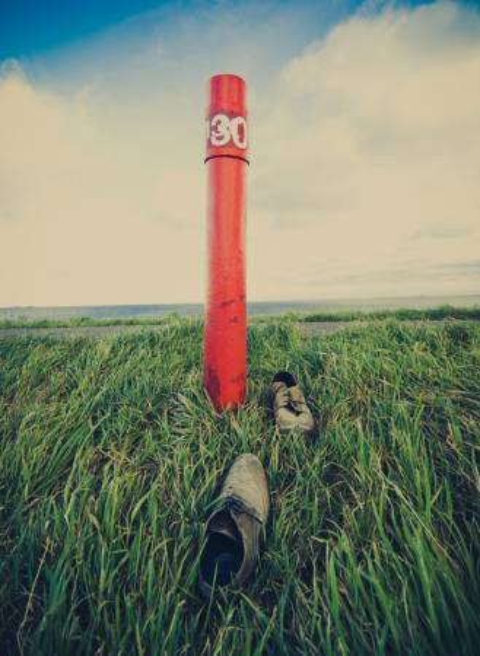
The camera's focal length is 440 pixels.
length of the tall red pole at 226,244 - 81.4 centimetres
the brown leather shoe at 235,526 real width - 9.8 centimetres
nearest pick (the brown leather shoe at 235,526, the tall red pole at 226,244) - the brown leather shoe
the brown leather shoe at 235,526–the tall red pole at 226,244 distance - 63.0 centimetres
